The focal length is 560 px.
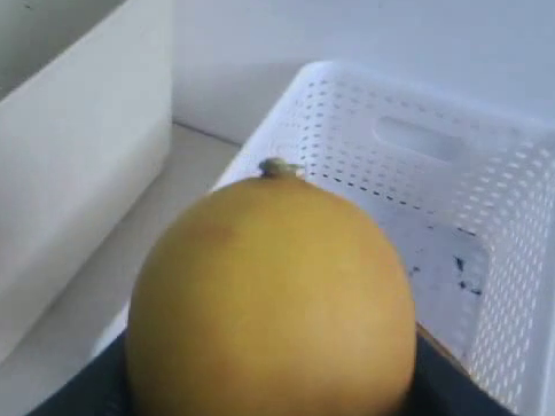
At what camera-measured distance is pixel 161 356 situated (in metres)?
0.082

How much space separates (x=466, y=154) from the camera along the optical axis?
311 mm

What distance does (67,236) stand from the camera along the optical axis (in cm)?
27.5

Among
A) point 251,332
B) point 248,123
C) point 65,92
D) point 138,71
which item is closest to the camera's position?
point 251,332

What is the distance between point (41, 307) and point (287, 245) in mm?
236

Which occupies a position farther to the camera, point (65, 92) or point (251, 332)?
point (65, 92)

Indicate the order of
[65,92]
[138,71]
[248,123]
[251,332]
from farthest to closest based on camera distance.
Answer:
[248,123]
[138,71]
[65,92]
[251,332]

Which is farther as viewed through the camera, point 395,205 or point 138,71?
point 395,205

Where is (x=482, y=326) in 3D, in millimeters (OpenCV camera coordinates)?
(106, 61, 297)

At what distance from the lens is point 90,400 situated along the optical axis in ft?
0.274

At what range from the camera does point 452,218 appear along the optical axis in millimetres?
343

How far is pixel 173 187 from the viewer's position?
35.8cm

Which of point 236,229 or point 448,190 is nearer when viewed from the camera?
point 236,229

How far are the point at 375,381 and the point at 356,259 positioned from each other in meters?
0.018

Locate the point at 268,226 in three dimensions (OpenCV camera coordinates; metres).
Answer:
(-0.001, 0.003, 0.085)

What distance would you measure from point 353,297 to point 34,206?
0.193 metres

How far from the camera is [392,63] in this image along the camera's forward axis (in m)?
0.304

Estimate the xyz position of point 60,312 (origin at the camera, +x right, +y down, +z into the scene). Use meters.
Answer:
(-0.114, 0.055, 0.296)

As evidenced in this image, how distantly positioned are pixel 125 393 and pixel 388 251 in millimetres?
49

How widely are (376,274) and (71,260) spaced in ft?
0.780

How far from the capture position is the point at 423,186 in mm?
337

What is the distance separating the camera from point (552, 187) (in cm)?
27.7
